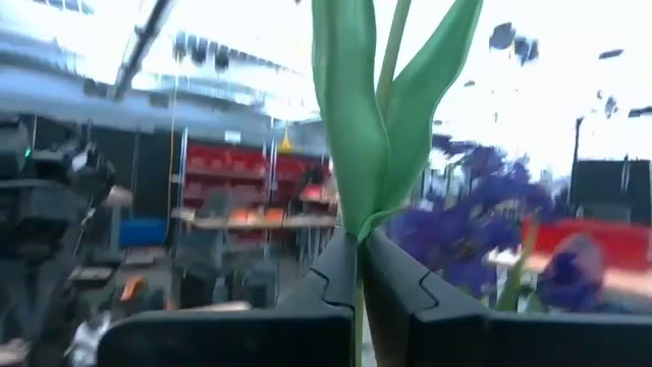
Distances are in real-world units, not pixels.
* **Euclidean distance point 216,92 to point 140,191:** 5 feet
* **estimated depth of point 185,23:** 12 feet
* **point 220,107 distance from lens:** 13 feet
